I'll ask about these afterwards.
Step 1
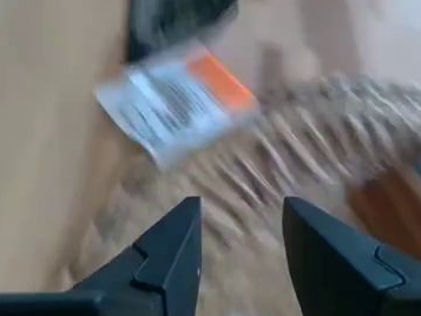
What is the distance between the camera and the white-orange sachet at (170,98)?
24 centimeters or so.

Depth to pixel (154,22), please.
26 centimeters from the camera.

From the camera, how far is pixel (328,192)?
22 centimeters or so.

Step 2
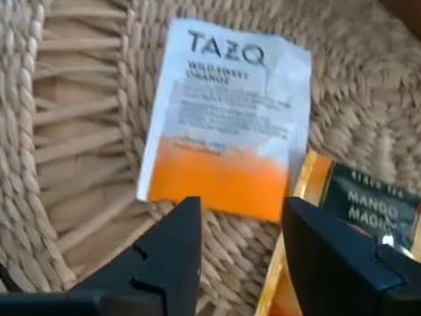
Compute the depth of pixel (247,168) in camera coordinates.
That's 15 centimeters.

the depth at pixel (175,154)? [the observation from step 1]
Roughly 22 centimeters.

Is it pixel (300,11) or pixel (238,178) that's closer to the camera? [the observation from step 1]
Pixel (238,178), by the look of it.

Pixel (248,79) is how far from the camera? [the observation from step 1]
Close to 25 centimeters.

